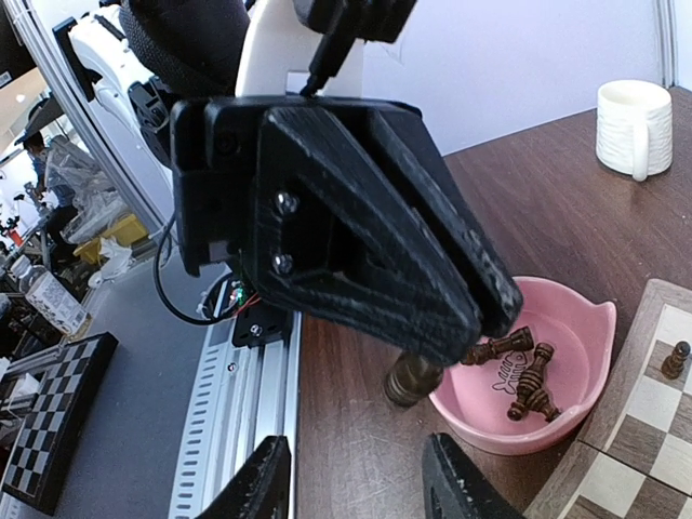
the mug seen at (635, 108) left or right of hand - right
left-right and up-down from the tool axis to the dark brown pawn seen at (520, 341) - right: 0.118m, then down: 0.063m
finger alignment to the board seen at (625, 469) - right: 0.150m, then down: 0.077m
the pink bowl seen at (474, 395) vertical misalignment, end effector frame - down: 0.096m
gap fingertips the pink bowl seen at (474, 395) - 0.171m
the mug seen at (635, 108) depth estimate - 0.280m
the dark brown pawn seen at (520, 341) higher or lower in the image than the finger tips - higher
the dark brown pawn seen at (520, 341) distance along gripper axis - 0.132m
